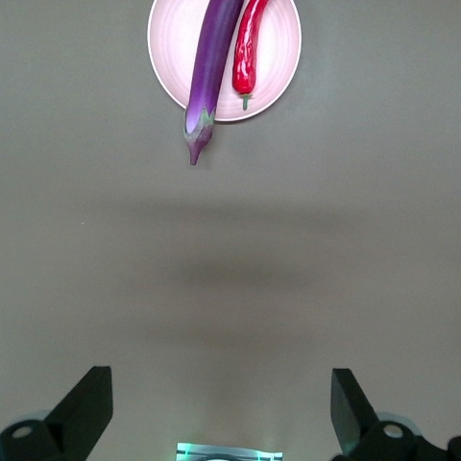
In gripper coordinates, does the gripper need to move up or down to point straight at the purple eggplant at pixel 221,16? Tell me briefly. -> Move up.
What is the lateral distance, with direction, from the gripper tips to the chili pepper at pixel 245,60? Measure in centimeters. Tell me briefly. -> 0.8 centimetres to the right or so.
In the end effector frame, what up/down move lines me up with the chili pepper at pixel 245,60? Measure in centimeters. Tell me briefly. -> Move 25.8 centimetres up.
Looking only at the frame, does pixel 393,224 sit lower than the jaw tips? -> No.
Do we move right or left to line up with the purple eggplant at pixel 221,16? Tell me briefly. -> Left!
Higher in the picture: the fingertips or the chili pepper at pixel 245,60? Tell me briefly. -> The chili pepper at pixel 245,60 is higher in the picture.
